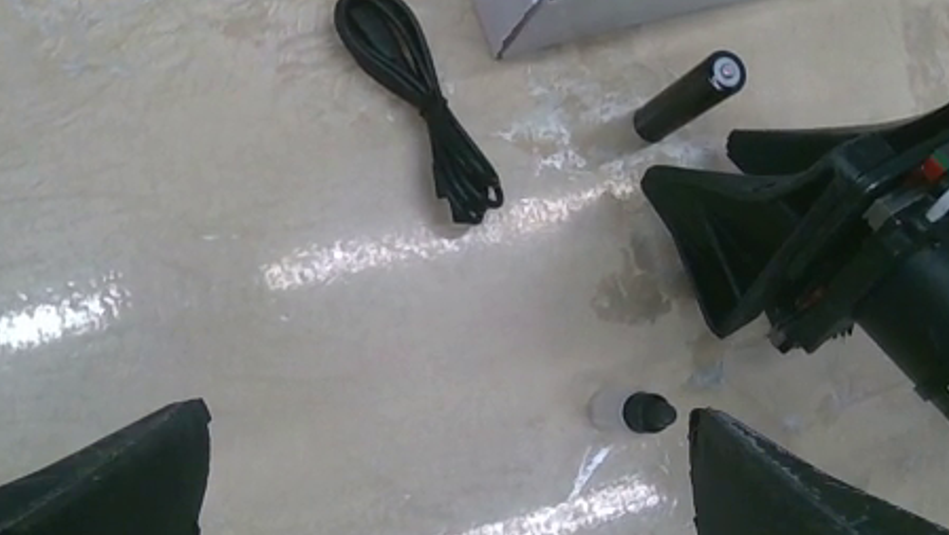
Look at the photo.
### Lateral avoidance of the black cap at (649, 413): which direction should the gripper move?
Left.

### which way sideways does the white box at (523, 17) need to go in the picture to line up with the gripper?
Left.

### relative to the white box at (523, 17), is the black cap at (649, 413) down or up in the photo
Down.

